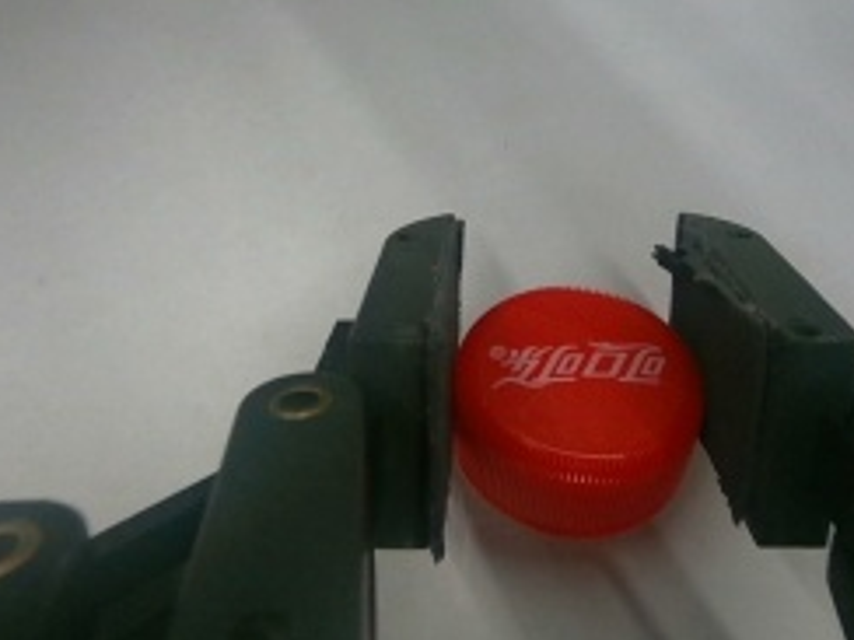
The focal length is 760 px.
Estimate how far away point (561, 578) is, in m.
0.093
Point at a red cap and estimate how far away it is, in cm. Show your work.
Position in the image: (572, 407)
Edge pixels: (579, 288), (579, 536)
Size in pixels = 536 - 288 = 248 px
Actual size ~ 2.6 cm
Distance from the camera = focal length * actual size / size in pixels = 760 * 2.6 / 248 = 8.0 cm
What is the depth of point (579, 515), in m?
0.074
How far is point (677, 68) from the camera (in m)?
0.132
